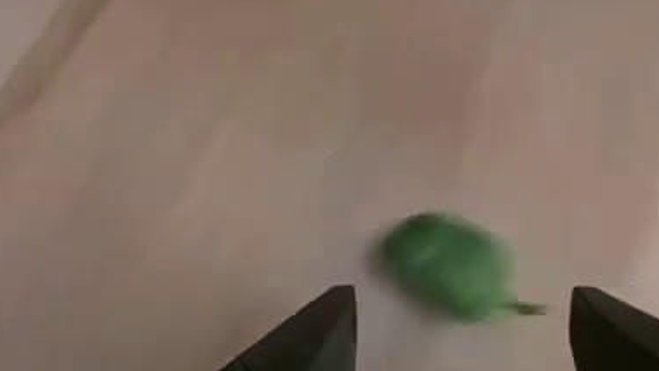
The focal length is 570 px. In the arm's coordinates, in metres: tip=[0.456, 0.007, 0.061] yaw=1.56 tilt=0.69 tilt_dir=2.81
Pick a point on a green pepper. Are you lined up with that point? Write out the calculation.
Green pepper: at (447, 260)
Spot straight below the gripper: (393, 336)
Offset right in the image ≈ 0.009 m
Offset up in the image ≈ 0.018 m
Image right, in the arm's axes = (cos(yaw), sin(yaw)) = (cos(1.56), sin(1.56)) = (0.011, 1.000)
Image up, in the arm's axes = (-sin(yaw), cos(yaw)) = (-1.000, 0.011)
Move = offset right * image right + offset up * image up = 0.009 * (0.011, 1.000) + 0.018 * (-1.000, 0.011) = (-0.018, 0.009) m
New position = tip + move = (0.456, 0.007) + (-0.018, 0.009) = (0.438, 0.016) m
Length of the move = sqrt((-0.018)^2 + 0.009^2) = 0.02012 m
Lined up (within 0.02 m)? 0.02012 >= 0.02, so no
